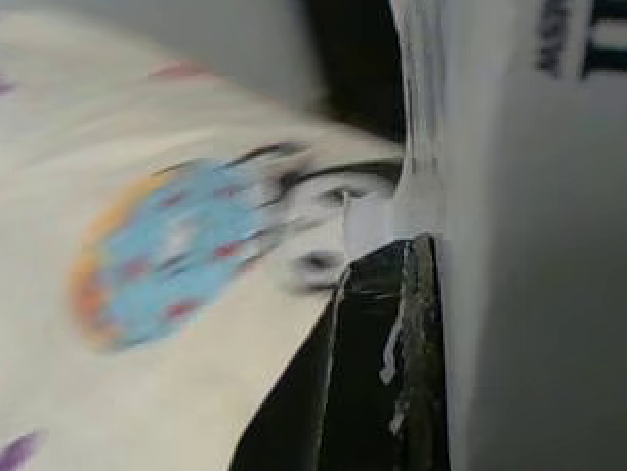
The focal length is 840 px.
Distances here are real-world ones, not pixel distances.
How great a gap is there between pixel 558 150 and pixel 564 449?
0.072ft

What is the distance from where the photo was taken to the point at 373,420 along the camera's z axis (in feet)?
0.218

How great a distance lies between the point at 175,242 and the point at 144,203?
47 millimetres

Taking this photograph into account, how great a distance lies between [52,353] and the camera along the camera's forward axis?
0.482 metres

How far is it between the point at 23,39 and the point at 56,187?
0.232 meters

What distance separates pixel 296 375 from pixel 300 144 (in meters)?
0.506

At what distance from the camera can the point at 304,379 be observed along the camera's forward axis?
7.2cm

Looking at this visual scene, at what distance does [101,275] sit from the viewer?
51.5 centimetres

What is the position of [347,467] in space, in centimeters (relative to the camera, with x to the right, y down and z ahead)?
(0.3, 1.7, 6.3)

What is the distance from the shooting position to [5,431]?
451 millimetres

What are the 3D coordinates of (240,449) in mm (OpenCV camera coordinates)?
(-5, 17, 68)

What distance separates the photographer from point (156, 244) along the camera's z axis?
1.705 feet

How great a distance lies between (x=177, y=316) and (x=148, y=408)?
56 millimetres

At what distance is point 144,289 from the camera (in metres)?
0.499

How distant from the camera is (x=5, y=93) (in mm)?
685

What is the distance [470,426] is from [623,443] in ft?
0.036

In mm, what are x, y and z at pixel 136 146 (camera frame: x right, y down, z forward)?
(-122, -63, 598)

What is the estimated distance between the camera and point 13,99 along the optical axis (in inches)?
26.72
